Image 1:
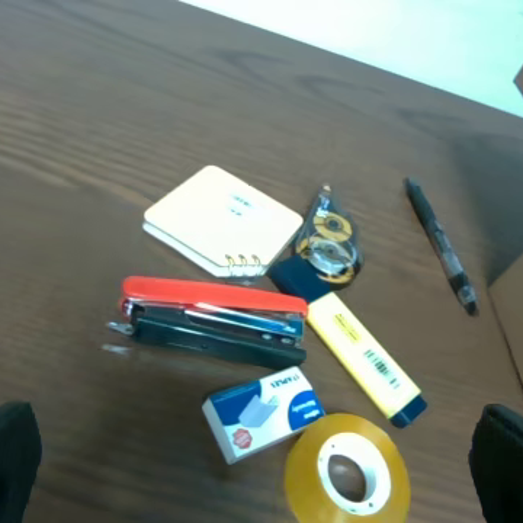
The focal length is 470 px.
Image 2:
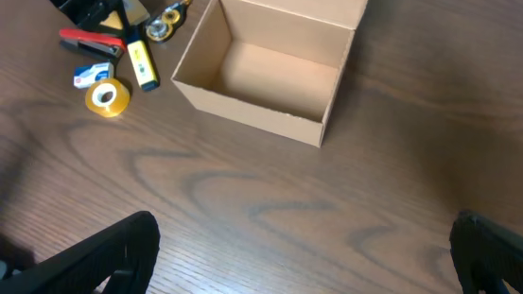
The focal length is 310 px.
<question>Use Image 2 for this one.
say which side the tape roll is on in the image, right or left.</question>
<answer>Left</answer>
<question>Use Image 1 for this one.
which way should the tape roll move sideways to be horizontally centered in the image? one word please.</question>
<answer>Left</answer>
